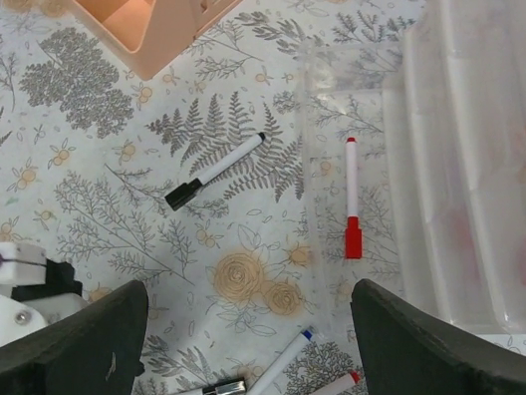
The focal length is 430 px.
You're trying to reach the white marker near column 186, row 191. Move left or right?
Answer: Left
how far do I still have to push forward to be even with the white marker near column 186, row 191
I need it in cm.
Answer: About 18.6 cm
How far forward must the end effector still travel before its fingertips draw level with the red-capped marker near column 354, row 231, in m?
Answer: About 0.146 m
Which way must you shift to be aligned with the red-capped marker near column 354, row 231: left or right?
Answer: Right
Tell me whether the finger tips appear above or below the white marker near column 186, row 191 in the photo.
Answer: Below
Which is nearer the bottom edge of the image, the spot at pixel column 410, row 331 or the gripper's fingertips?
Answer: The spot at pixel column 410, row 331
